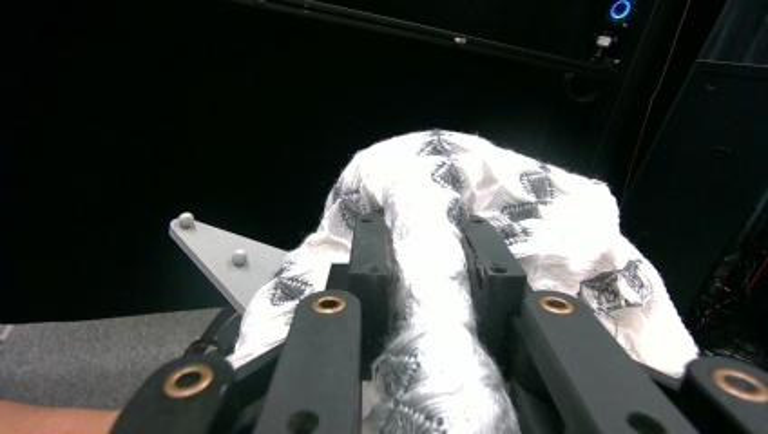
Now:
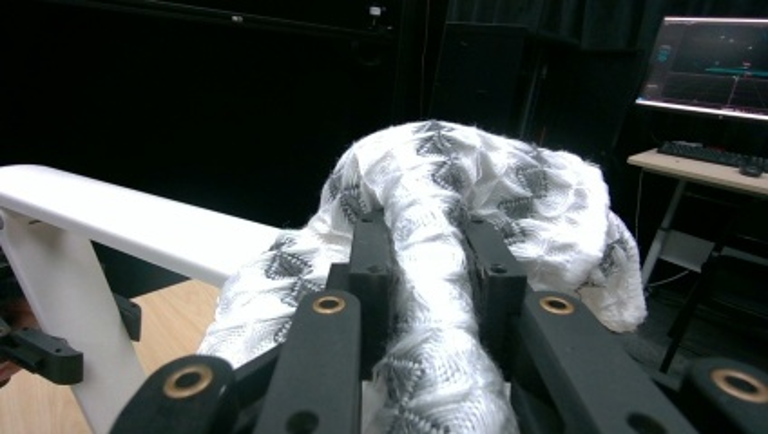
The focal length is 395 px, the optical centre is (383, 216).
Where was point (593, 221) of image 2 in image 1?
moved
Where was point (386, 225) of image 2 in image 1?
moved
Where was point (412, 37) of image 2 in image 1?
[643, 74]
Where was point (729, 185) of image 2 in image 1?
out of view
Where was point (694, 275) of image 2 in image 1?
out of view
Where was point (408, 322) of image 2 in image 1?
moved
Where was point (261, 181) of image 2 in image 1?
hidden
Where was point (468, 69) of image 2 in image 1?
[709, 120]
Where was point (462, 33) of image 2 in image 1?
[712, 75]
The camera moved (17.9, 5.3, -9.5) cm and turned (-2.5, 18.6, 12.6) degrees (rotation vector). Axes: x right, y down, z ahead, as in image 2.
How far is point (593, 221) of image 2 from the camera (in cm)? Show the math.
Same point in image 1: it moved, so can't triangulate
Estimated depth ≈ 11.7 cm
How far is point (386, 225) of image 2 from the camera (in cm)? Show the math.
Same point in image 1: it moved, so can't triangulate
Estimated depth ≈ 9.9 cm
